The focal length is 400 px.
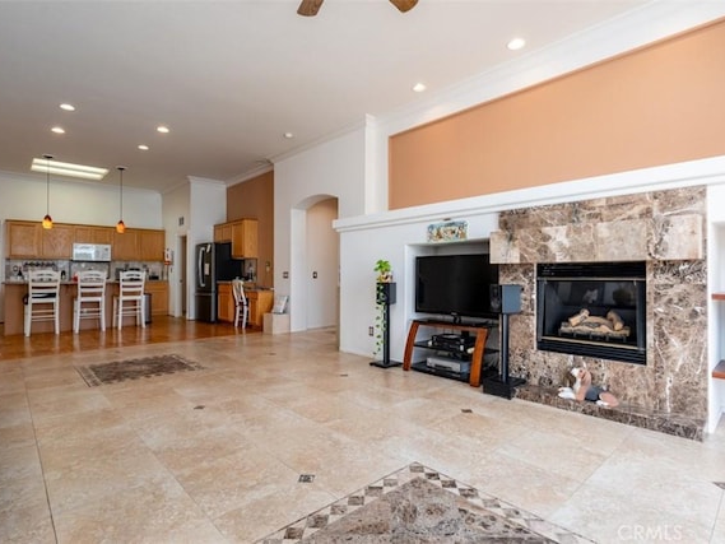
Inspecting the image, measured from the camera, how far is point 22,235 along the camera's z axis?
962cm

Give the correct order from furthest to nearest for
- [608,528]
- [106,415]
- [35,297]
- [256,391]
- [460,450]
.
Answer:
[35,297], [256,391], [106,415], [460,450], [608,528]

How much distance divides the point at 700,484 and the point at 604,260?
1720 mm

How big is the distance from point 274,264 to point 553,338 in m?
6.03

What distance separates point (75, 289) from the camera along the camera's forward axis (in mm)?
8142

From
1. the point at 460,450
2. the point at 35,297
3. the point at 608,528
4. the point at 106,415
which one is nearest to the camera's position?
the point at 608,528

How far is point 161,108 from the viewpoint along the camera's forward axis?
230 inches

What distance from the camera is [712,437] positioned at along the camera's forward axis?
276 centimetres

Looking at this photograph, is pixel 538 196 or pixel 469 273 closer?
pixel 538 196

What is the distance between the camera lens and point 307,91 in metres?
5.30

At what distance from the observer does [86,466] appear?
2429mm

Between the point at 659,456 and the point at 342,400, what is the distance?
237 cm

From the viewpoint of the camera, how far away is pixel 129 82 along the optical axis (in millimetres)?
5029

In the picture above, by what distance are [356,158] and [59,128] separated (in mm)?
4892

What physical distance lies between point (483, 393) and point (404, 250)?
6.55 feet

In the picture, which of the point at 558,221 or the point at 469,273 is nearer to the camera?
the point at 558,221

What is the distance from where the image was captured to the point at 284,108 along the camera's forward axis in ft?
19.2

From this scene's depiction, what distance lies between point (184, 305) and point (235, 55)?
25.0ft

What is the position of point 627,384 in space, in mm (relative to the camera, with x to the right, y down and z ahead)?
(2173, 919, 3235)

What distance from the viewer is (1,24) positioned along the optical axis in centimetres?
388

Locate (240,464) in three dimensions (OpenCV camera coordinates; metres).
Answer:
(-0.74, 1.17, 2.44)

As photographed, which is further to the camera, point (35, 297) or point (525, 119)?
point (35, 297)

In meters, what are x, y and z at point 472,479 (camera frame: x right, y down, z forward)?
(0.62, 1.17, 2.24)
